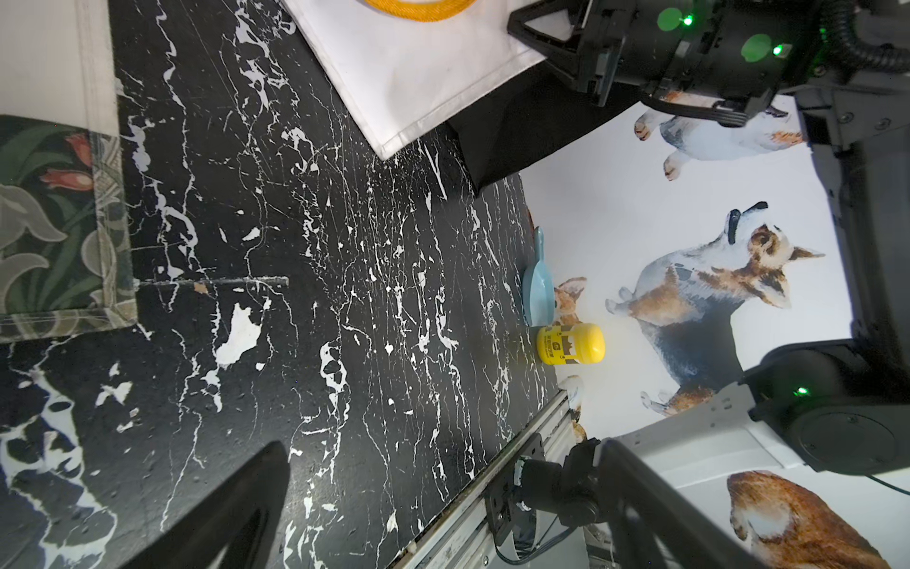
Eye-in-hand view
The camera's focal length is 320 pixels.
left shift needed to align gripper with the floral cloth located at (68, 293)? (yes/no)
yes

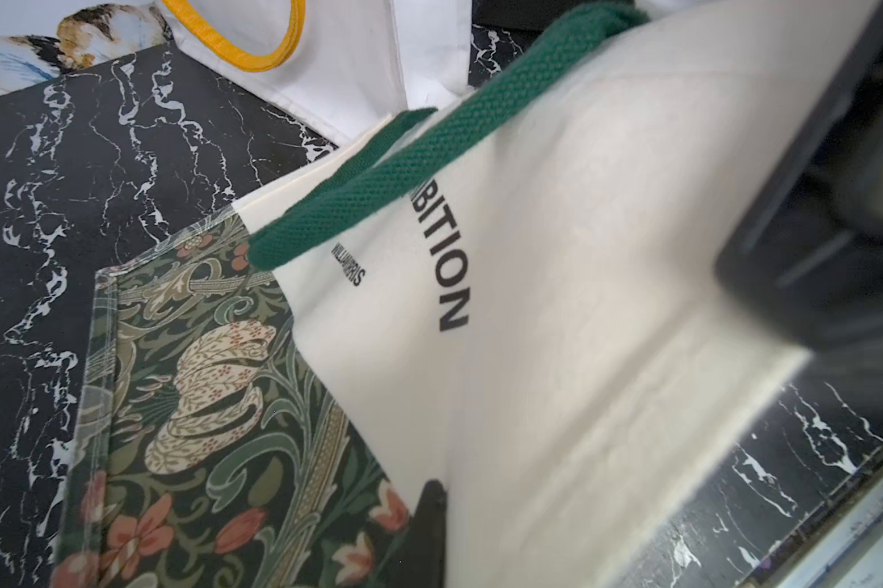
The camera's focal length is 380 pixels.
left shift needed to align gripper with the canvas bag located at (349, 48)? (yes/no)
yes

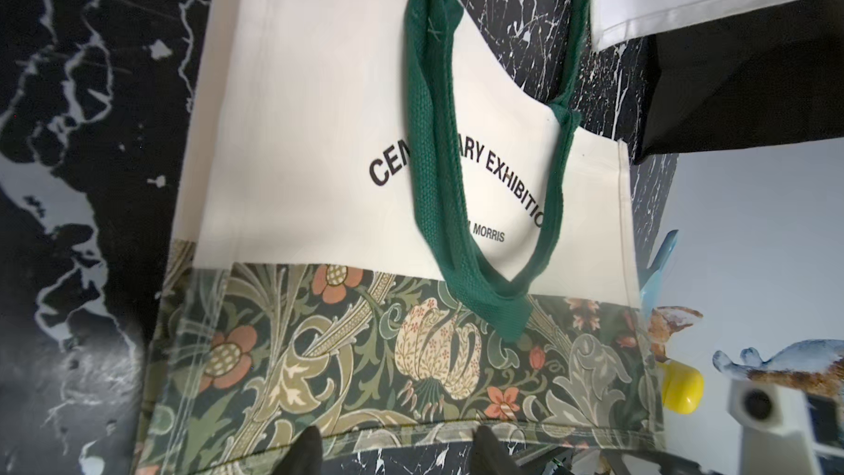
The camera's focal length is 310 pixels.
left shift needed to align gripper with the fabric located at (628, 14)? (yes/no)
no

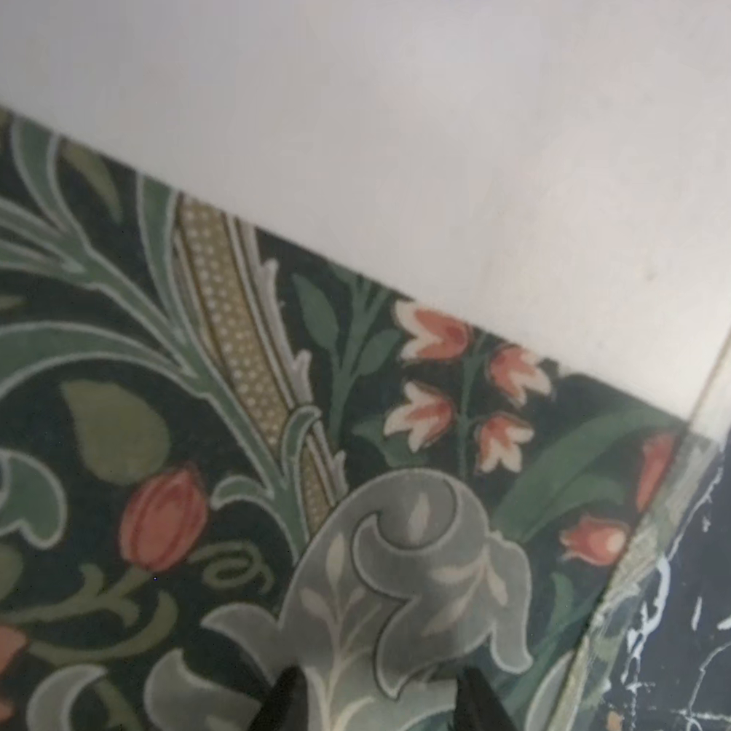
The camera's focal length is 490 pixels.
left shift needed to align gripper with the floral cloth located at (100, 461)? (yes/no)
yes

